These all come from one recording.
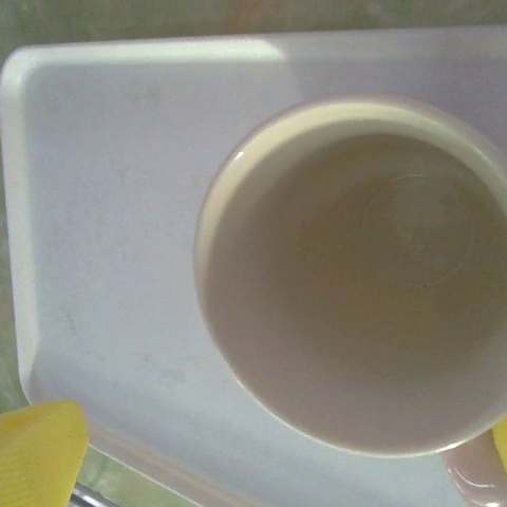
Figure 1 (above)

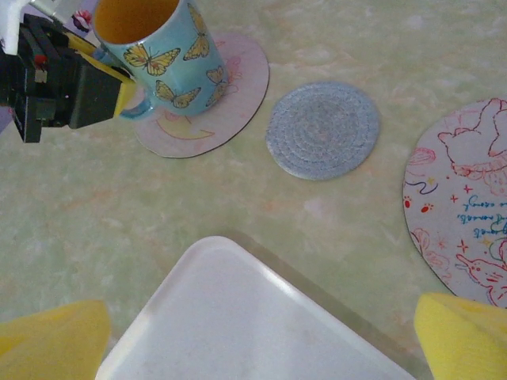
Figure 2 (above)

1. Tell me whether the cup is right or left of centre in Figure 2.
left
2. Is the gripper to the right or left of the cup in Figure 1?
left
